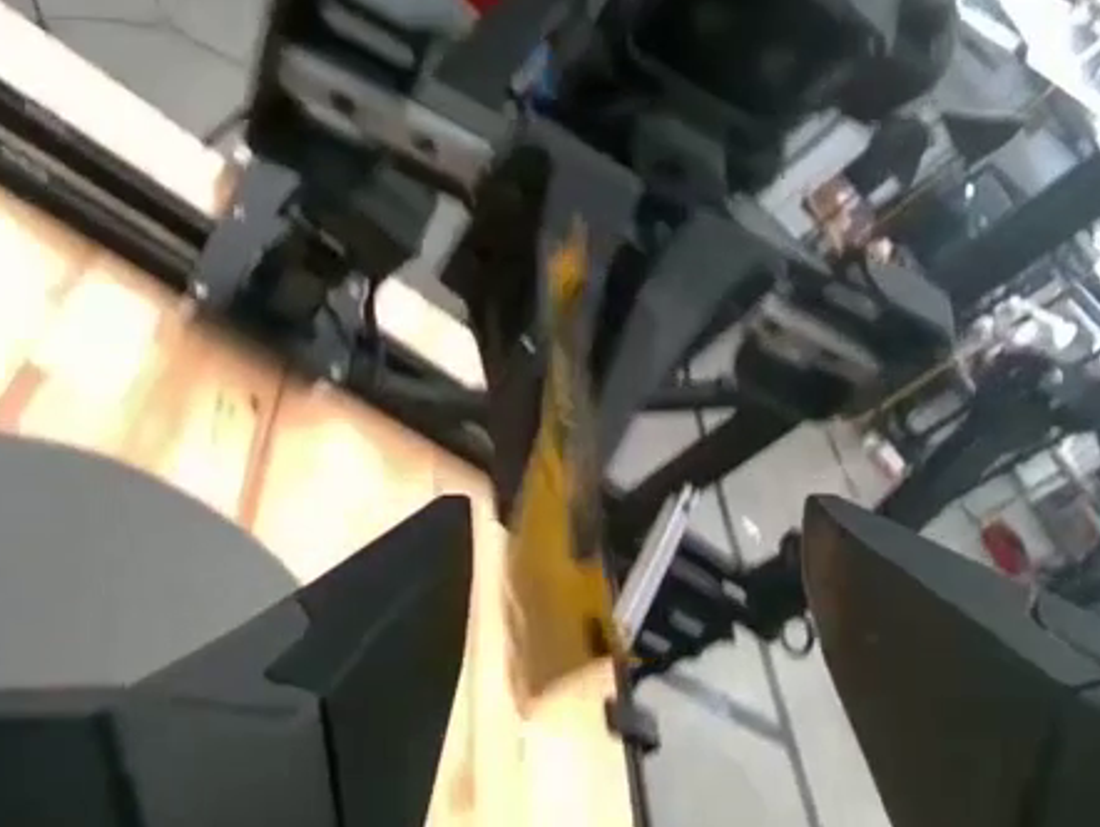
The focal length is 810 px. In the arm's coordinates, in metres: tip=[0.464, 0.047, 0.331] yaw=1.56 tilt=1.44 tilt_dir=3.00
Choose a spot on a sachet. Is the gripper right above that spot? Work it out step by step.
Sachet: at (561, 462)
Where the gripper would land: (566, 597)
Error right in the image ≈ -0.007 m
Error up in the image ≈ 0.021 m
Image right, in the arm's axes = (cos(yaw), sin(yaw)) = (cos(1.56), sin(1.56)) = (0.011, 1.000)
Image up, in the arm's axes = (-sin(yaw), cos(yaw)) = (-1.000, 0.011)
Move = error right × image right + error up × image up = -0.007 × (0.011, 1.000) + 0.021 × (-1.000, 0.011) = (-0.021, -0.007) m
Target = tip + move = (0.464, 0.047) + (-0.021, -0.007) = (0.443, 0.040) m
Distance to move = √((-0.021)² + (-0.007)²) = 0.022 m
Lined up (within 0.02 m)? 0.022 ≥ 0.02, so no
